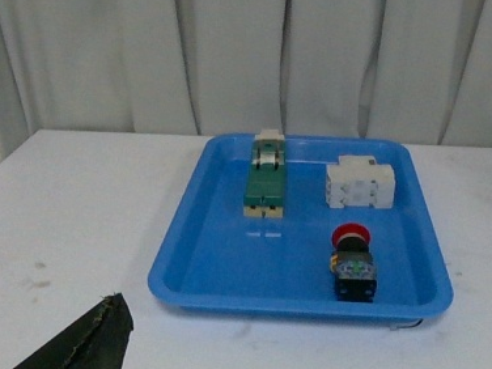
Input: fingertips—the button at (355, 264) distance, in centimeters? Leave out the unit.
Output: 36.9
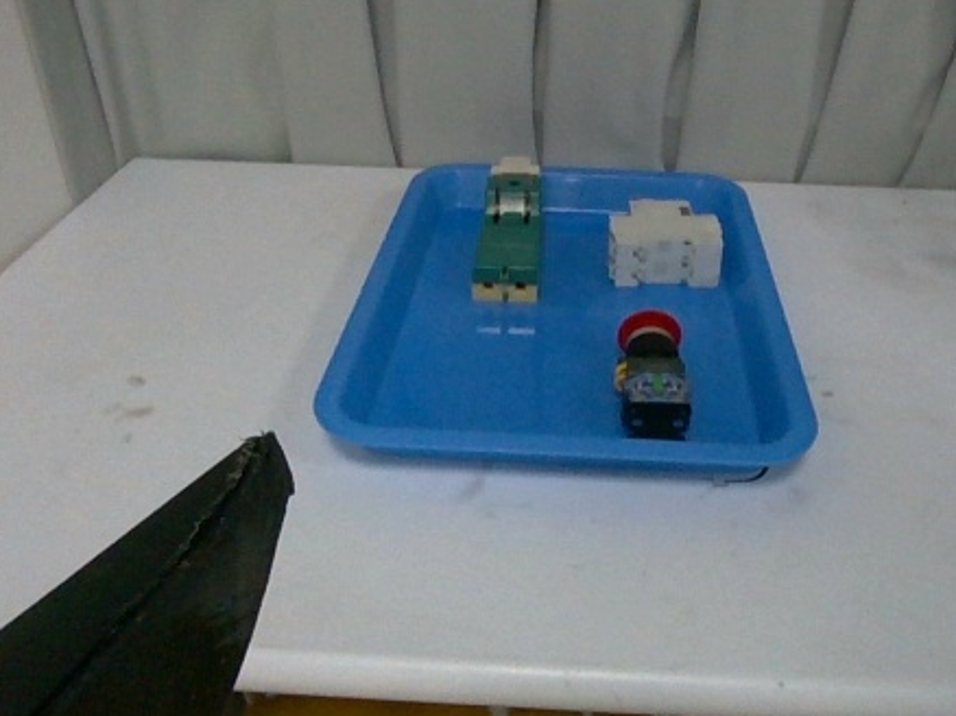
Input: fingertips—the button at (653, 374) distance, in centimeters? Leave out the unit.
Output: 37.6
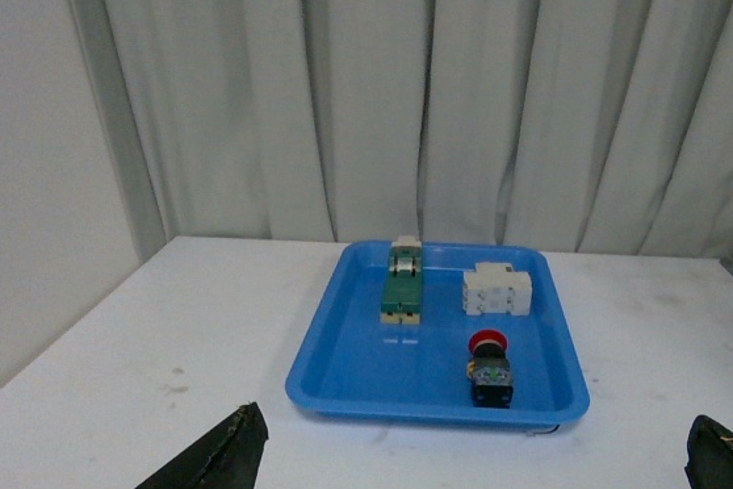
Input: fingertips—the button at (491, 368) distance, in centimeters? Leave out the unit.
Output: 37.4
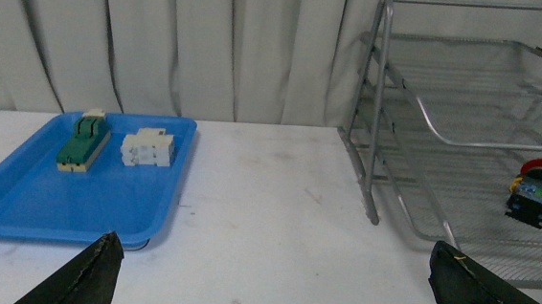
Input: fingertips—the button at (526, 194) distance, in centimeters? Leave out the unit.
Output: 38.7
